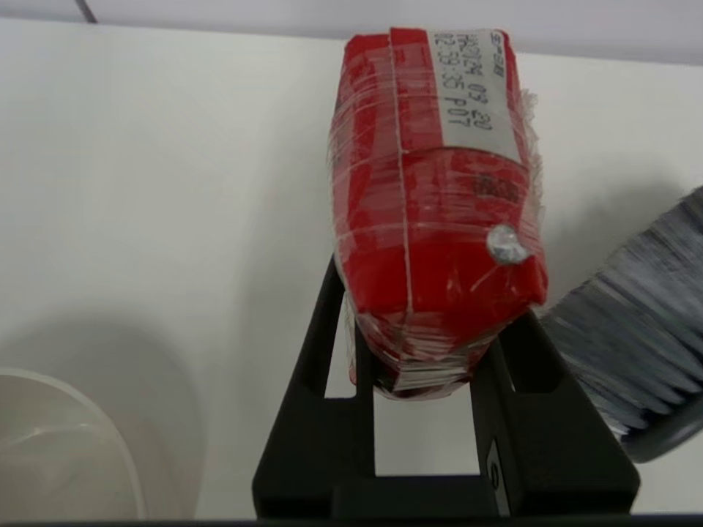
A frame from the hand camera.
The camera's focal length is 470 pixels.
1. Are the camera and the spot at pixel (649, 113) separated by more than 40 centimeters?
No
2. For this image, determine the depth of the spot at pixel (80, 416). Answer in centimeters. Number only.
19.6
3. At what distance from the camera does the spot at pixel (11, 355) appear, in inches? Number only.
8.5
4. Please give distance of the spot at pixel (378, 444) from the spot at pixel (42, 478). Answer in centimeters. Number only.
13.3
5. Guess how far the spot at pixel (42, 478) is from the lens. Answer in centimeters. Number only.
19.0
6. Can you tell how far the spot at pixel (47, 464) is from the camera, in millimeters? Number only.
192
